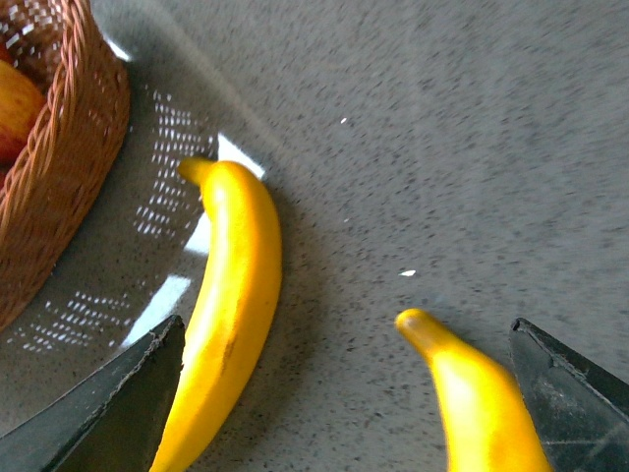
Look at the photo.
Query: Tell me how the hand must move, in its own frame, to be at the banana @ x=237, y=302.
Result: 4.6 centimetres to the left, 5.1 centimetres down, 7.4 centimetres forward
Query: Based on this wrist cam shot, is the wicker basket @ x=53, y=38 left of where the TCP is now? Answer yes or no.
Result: yes
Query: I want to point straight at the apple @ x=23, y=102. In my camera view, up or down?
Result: up
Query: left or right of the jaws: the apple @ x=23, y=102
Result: left
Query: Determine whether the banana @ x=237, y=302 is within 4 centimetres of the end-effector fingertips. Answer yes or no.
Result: no
